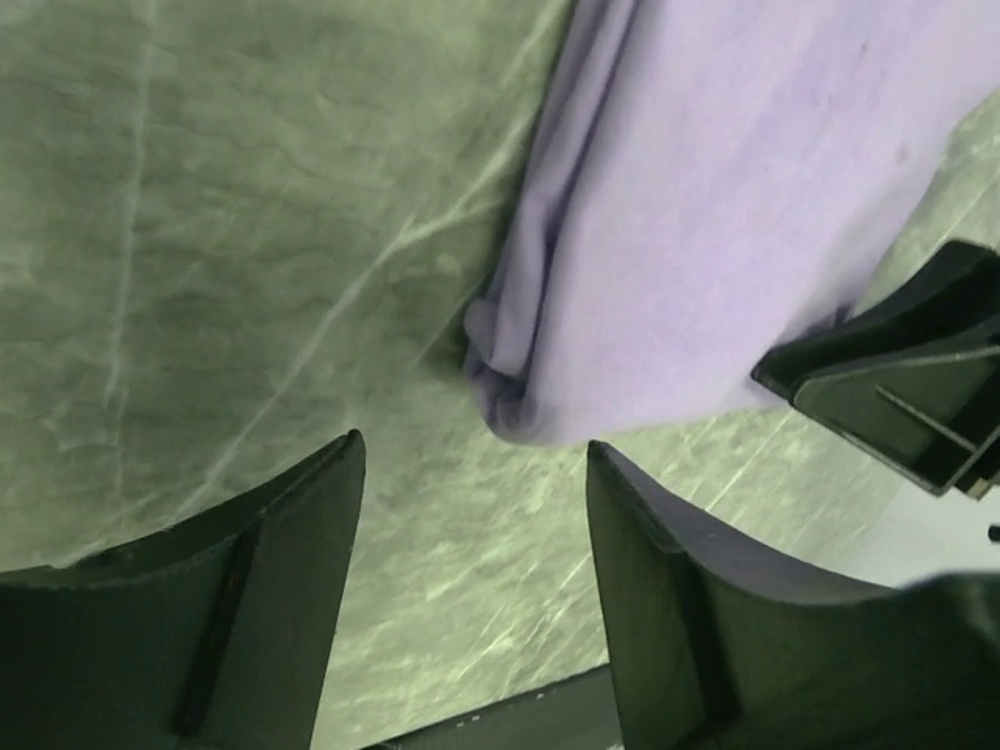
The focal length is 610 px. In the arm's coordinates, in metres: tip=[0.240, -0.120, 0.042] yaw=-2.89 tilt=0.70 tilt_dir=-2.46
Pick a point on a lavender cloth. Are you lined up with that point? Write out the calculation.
Lavender cloth: pixel (735, 155)
Going straight down, the gripper lands at: (401, 383)
Offset right in the picture: about 0.094 m
Offset up in the picture: about 0.055 m
Picture right, in the arm's axes = (cos(yaw), sin(yaw)) = (cos(-2.89), sin(-2.89)) = (-0.969, -0.249)
Picture up, in the arm's axes = (-sin(yaw), cos(yaw)) = (0.249, -0.969)
Move = offset right * picture right + offset up * picture up = 0.094 * (-0.969, -0.249) + 0.055 * (0.249, -0.969) = (-0.077, -0.077) m
Target = tip + move = (0.240, -0.120) + (-0.077, -0.077) = (0.163, -0.197) m
Distance to move = sqrt((-0.077)^2 + (-0.077)^2) = 0.109 m
Lined up (within 0.02 m)? 0.109 >= 0.02, so no
